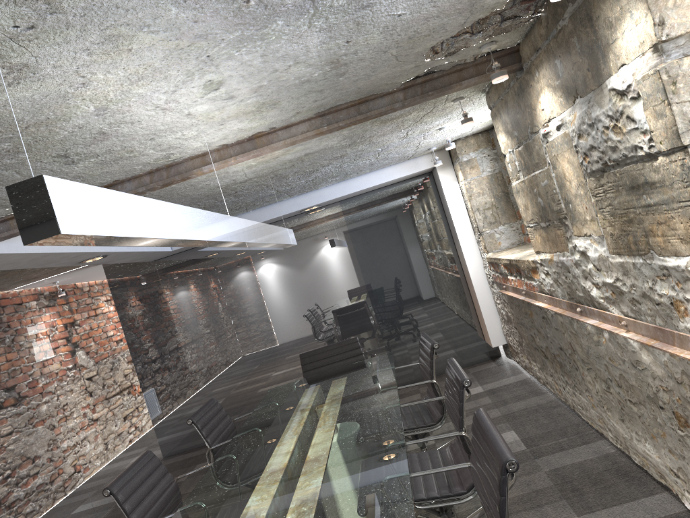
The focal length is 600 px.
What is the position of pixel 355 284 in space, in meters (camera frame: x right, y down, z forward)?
(0.11, 0.26, 6.18)

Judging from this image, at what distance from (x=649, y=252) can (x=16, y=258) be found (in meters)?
3.32

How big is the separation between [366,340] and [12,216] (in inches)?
151

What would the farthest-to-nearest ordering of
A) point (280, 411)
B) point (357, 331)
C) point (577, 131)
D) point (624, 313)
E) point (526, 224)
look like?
point (357, 331)
point (526, 224)
point (280, 411)
point (624, 313)
point (577, 131)

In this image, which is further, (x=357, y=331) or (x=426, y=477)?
(x=357, y=331)

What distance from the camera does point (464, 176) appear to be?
538cm

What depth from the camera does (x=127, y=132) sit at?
2.32 m

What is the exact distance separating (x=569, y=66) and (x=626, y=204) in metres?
0.59

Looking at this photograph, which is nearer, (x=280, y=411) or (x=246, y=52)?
(x=246, y=52)

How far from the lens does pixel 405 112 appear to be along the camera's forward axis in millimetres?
3566

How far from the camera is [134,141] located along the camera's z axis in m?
2.45

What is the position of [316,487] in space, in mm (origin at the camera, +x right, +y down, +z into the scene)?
(-99, 787, 2055)

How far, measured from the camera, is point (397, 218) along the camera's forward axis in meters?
6.12

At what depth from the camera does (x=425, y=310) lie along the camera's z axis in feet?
20.1

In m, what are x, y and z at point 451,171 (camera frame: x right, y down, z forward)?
(1.01, -0.83, 5.70)

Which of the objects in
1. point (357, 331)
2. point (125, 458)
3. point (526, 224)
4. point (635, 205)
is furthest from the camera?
point (357, 331)

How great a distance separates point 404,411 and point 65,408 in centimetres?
295

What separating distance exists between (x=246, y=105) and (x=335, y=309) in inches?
155

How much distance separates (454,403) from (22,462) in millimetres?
3319

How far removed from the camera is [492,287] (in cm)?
556

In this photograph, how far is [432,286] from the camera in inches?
241

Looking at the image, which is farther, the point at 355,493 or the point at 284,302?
the point at 284,302

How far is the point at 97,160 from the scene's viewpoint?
255 cm
